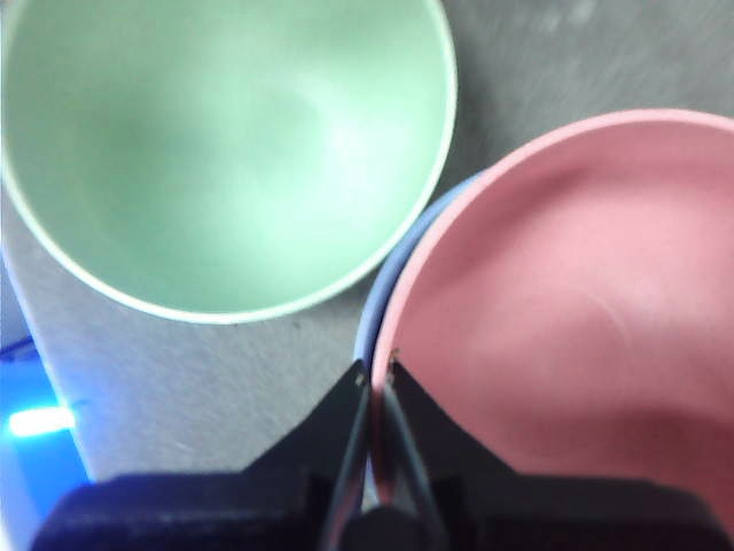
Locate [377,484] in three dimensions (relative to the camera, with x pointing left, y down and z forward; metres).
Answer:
(0.000, 0.046, 0.114)

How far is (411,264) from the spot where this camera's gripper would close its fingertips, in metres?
0.03

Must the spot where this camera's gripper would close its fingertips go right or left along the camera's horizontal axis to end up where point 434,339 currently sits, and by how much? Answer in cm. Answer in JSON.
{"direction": "right", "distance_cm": 1.9}

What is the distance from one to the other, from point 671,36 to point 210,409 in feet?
0.89

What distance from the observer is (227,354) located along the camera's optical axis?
0.23m

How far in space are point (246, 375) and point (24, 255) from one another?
0.11m

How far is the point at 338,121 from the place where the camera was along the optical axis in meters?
0.23

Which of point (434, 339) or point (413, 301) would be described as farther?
point (434, 339)

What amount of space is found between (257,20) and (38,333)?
0.17 m

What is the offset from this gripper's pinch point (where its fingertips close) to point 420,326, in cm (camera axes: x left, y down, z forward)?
(-1.4, -0.9, 2.8)

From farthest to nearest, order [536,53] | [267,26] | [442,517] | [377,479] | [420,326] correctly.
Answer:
[536,53], [267,26], [420,326], [377,479], [442,517]

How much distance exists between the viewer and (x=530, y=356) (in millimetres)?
185

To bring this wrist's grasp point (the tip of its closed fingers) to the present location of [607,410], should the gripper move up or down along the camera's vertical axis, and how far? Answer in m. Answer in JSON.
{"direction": "down", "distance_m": 0.022}

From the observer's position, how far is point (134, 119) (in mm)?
212

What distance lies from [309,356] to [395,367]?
0.370ft

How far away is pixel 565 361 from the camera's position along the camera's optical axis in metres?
0.19

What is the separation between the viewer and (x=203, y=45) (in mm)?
227

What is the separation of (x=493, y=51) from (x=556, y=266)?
0.387ft

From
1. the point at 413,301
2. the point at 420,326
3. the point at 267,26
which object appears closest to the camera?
the point at 413,301

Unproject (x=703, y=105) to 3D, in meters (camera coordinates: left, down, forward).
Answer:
(-0.152, -0.079, 0.241)

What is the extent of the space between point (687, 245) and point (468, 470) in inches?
5.29

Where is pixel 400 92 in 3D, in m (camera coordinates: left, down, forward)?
(-0.010, -0.071, 0.202)

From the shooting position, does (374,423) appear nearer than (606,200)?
Yes

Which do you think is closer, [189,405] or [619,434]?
[619,434]

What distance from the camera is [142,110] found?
215 mm

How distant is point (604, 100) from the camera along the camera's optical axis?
0.793 ft

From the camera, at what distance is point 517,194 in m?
0.15
